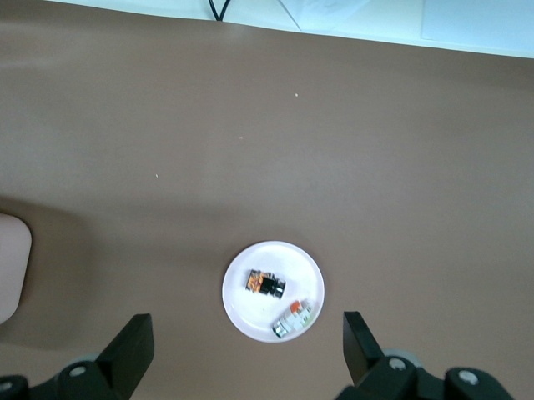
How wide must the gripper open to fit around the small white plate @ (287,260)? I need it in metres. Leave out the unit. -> 0.186
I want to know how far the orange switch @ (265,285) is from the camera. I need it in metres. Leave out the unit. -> 0.569
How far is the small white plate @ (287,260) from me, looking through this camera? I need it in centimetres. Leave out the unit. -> 59.5
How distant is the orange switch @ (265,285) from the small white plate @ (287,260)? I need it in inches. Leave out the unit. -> 2.4
